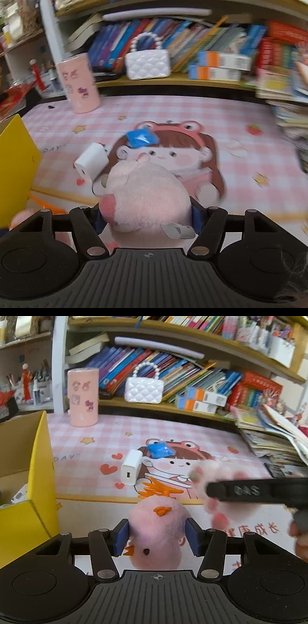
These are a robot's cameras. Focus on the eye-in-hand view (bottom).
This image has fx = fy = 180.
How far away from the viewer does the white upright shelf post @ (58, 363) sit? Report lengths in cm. 43.0 cm or so.
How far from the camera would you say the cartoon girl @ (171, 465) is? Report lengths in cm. Maybe 37.8 cm.
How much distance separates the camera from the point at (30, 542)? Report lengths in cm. 13.4 cm from the camera.
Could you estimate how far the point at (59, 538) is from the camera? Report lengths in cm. Depth: 8.4 cm.
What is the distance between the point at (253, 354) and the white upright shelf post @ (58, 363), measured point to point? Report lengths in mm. About 647 mm, straight-line.
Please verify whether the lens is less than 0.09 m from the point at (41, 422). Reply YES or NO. NO
